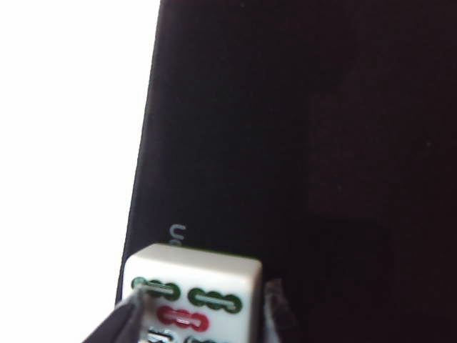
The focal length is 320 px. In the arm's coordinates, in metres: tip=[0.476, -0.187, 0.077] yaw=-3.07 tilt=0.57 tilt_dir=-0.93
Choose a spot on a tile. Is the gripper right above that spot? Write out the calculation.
Tile: at (191, 301)
Spot straight below the gripper: (207, 297)
Offset right in the picture ≈ -0.005 m
Offset up in the picture ≈ -0.002 m
Picture right, in the arm's axes = (cos(yaw), sin(yaw)) = (cos(-3.07), sin(-3.07)) = (-0.997, -0.072)
Picture up, in the arm's axes = (-sin(yaw), cos(yaw)) = (0.072, -0.997)
Move = offset right × picture right + offset up × picture up = -0.005 × (-0.997, -0.072) + (-0.002) × (0.072, -0.997) = (0.005, 0.002) m
Goal = tip + move = (0.476, -0.187) + (0.005, 0.002) = (0.481, -0.185) m
Length of the move = √(0.005² + 0.002²) = 0.005 m
Lined up (within 0.02 m)? 0.005 < 0.02, so yes
